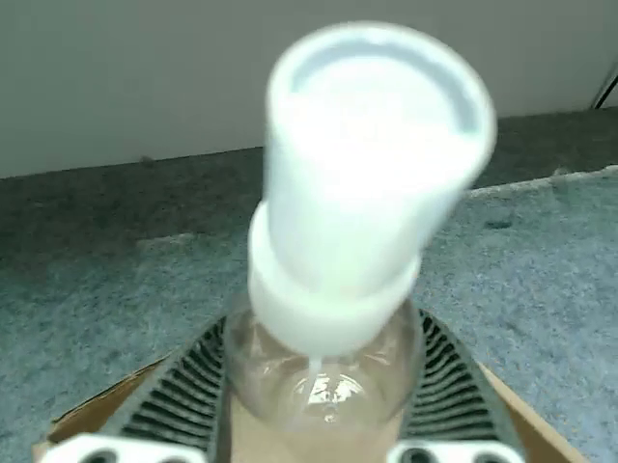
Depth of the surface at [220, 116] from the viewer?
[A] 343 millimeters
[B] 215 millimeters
A
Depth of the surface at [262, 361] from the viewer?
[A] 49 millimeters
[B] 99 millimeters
B
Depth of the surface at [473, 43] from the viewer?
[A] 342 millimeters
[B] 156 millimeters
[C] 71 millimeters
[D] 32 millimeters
A
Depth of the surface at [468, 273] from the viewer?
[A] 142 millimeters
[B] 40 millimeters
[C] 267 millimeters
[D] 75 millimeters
C
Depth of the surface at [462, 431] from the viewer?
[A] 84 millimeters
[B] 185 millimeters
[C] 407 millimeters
A
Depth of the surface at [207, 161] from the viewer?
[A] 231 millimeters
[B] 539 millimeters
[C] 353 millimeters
C
